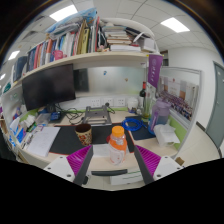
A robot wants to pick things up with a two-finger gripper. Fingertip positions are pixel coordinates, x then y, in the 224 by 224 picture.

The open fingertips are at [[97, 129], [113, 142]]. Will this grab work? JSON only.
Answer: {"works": false, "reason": "slips"}

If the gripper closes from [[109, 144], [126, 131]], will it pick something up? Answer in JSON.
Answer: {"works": true}

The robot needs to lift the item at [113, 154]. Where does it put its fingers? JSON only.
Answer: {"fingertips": [[107, 132], [127, 143]]}

